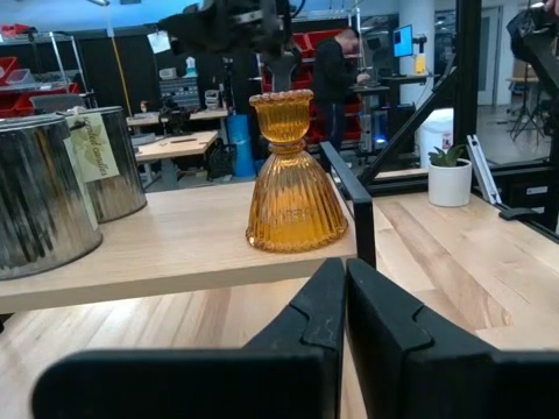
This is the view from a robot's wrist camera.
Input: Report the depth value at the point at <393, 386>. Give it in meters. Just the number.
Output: 0.062
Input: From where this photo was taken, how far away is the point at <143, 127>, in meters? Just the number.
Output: 3.463
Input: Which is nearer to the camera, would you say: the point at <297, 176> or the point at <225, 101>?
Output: point at <297, 176>
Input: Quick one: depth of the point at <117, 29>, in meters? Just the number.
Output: 3.606
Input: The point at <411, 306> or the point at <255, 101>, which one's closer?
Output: point at <411, 306>
